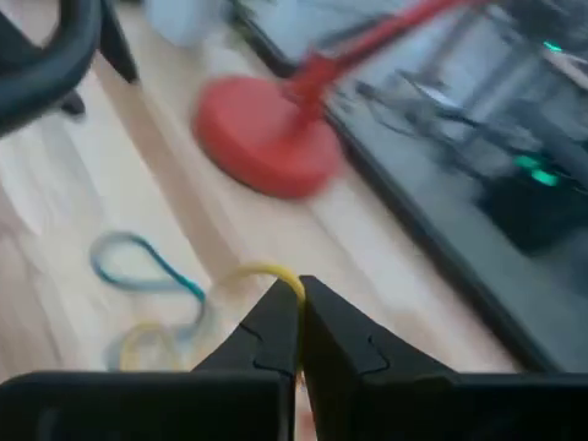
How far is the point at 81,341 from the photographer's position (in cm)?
19.6

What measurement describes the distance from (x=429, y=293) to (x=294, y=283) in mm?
297

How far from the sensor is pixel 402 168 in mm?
2465

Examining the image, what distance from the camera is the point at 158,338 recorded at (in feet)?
0.714

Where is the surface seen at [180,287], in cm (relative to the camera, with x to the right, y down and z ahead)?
(-7.1, 4.2, 24.5)

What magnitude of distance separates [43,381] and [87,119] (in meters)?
0.308

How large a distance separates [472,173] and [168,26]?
2.863 meters

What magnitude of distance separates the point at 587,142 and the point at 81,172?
293.9 centimetres

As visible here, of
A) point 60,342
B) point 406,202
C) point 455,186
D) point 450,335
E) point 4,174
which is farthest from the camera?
point 455,186

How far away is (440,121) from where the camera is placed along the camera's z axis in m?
3.107

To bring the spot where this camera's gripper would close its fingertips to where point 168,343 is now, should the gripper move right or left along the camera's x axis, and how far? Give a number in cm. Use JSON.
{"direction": "left", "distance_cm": 7.2}

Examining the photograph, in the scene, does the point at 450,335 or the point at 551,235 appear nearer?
the point at 450,335

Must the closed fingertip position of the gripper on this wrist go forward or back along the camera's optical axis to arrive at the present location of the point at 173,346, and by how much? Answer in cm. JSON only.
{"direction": "forward", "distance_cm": 11.0}

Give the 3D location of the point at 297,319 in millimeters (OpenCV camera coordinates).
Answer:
(0, 20, 81)

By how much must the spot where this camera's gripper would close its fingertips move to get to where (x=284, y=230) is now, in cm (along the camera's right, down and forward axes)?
(-0.9, -1.1, 21.6)

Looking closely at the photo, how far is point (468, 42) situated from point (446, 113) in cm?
57.5

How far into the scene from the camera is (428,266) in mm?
394

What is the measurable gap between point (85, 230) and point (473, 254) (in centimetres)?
226.1

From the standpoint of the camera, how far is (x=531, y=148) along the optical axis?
8.220 ft

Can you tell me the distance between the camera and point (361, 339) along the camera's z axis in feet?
0.232

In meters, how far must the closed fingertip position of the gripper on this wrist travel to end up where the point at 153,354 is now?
0.138

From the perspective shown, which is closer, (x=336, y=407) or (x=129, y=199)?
(x=336, y=407)

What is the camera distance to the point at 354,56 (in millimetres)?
340

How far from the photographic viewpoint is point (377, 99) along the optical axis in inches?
117.45

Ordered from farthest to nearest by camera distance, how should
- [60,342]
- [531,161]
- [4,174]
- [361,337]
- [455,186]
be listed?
1. [455,186]
2. [531,161]
3. [4,174]
4. [60,342]
5. [361,337]

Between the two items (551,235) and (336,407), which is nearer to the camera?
(336,407)

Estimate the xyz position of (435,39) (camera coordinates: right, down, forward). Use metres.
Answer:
(1.151, -1.482, 3.372)
